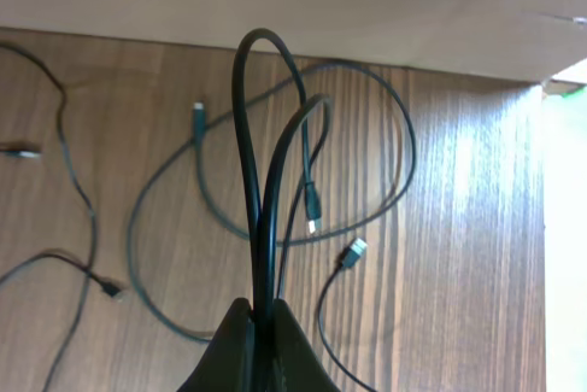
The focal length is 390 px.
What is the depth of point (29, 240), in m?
0.384
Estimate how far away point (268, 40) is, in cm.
39.8
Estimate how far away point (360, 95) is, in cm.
40.9
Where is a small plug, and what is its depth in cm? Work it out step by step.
Pixel: (311, 194)
Edge pixels: (310, 182), (315, 230)
Span in the image = sqrt((315 - 310)^2 + (230 - 182)^2) = 48 px
True span: about 4.7 cm
Distance = focal length * true span / span in the image = 390 * 4.7 / 48 = 38.2 cm
